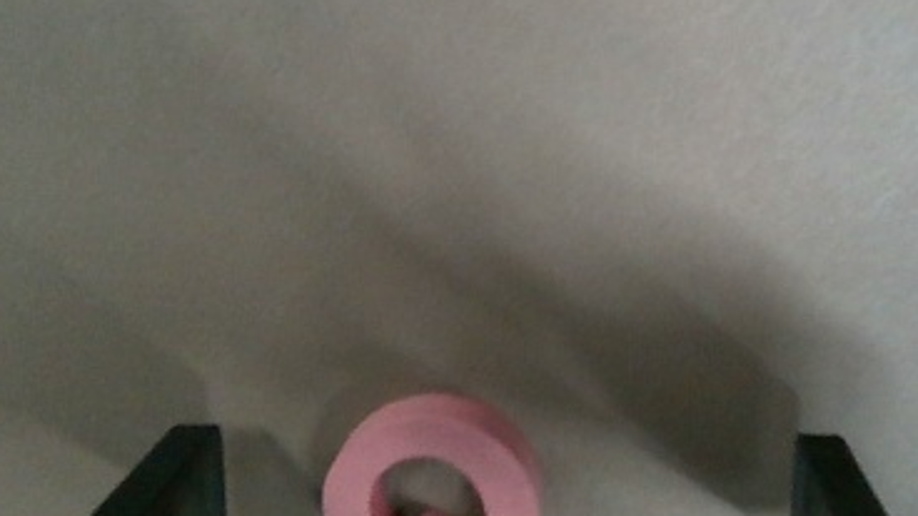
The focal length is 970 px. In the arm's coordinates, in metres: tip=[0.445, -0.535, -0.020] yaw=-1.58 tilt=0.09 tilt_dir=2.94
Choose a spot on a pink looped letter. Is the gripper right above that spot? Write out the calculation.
Pink looped letter: at (430, 504)
Where the gripper would land: (510, 480)
Offset right in the image: about -0.012 m
Offset up in the image: about 0.002 m
Image right, in the arm's axes = (cos(yaw), sin(yaw)) = (cos(-1.58), sin(-1.58)) = (-0.009, -1.000)
Image up, in the arm's axes = (-sin(yaw), cos(yaw)) = (1.000, -0.009)
Move = offset right * image right + offset up * image up = -0.012 * (-0.009, -1.000) + 0.002 * (1.000, -0.009) = (0.002, 0.012) m
Target = tip + move = (0.445, -0.535) + (0.002, 0.012) = (0.447, -0.523) m
Length of the move = sqrt(0.002^2 + 0.012^2) = 0.012 m
Lined up (within 0.02 m)? 0.012 < 0.02, so yes
